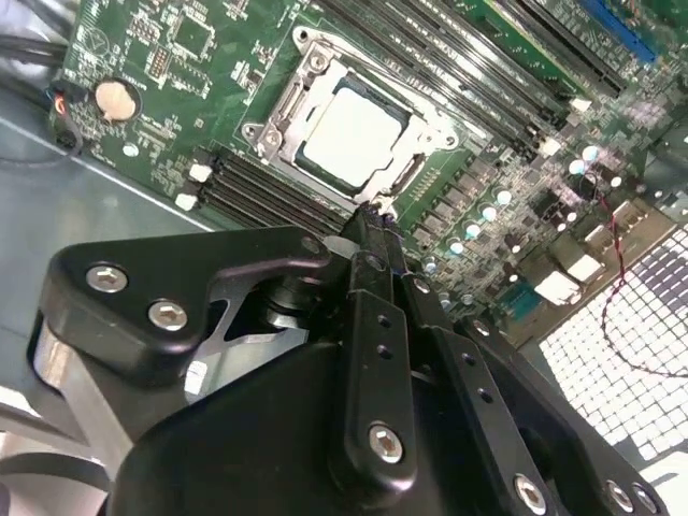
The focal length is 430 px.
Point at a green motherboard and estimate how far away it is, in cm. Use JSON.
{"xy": [492, 102], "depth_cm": 22.1}
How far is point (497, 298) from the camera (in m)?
0.290
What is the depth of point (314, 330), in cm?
11.1
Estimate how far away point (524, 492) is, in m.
0.064
